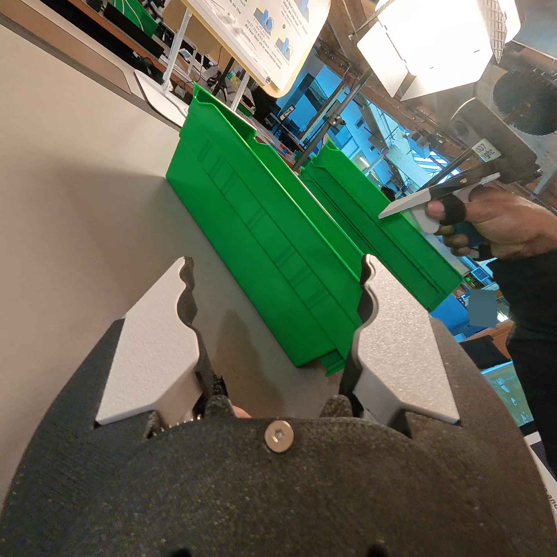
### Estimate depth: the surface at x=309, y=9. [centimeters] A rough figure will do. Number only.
49

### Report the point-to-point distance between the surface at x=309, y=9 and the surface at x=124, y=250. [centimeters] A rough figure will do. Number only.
65

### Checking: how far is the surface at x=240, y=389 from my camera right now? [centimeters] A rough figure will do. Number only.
17

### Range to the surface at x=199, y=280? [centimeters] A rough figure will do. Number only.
21

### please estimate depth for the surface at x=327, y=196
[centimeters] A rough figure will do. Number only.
36

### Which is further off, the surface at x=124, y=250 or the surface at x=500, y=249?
surface at x=500, y=249

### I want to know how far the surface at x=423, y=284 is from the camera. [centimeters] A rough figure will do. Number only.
31

